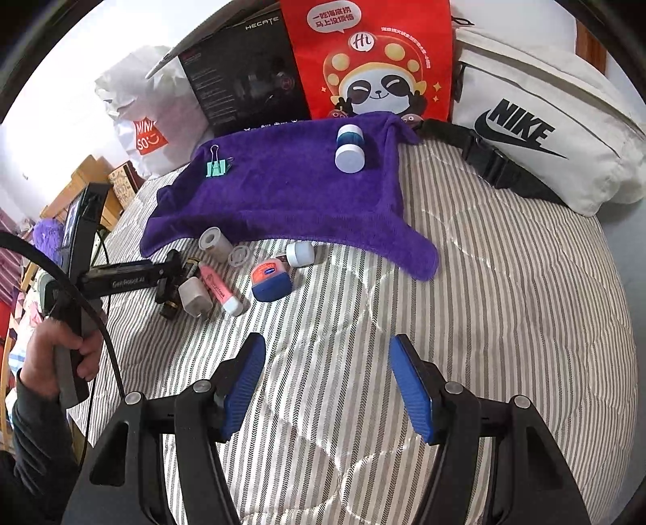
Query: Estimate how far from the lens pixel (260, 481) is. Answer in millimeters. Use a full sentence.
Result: Pixel (260, 481) sits 141 mm from the camera.
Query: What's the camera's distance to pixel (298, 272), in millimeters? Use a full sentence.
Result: The distance between the lens and pixel (298, 272) is 236 mm.
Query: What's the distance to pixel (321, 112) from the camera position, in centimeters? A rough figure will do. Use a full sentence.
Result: The z-distance from the camera to pixel (321, 112) is 34 cm.
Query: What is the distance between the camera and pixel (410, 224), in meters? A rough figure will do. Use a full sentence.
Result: The z-distance from the camera to pixel (410, 224) is 0.24 m.
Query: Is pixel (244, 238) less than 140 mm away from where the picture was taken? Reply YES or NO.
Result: NO
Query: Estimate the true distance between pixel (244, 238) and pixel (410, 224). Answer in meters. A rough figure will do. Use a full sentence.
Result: The segment joining pixel (244, 238) and pixel (410, 224) has a length of 0.18 m.
